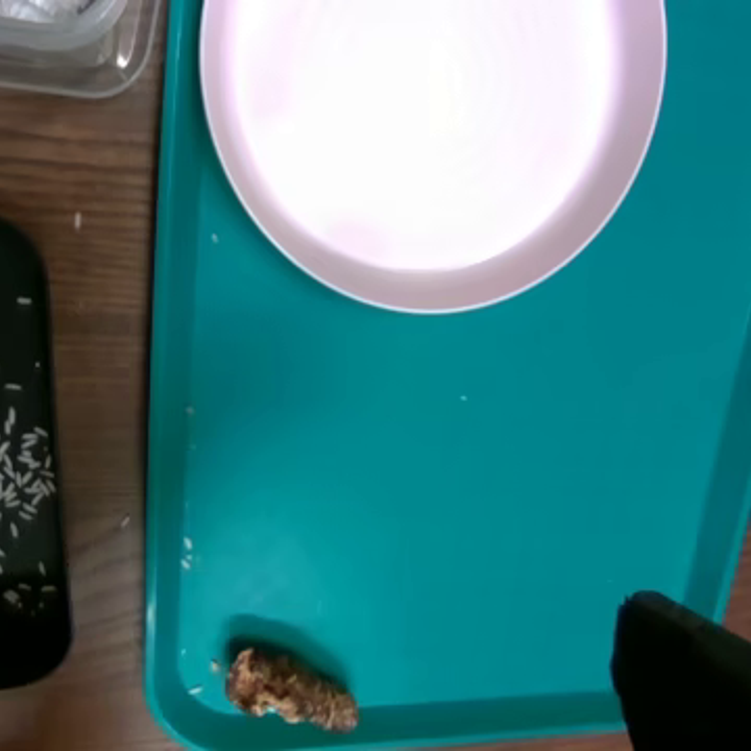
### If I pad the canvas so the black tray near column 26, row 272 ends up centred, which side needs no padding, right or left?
right

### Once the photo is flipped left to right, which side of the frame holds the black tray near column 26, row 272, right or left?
right

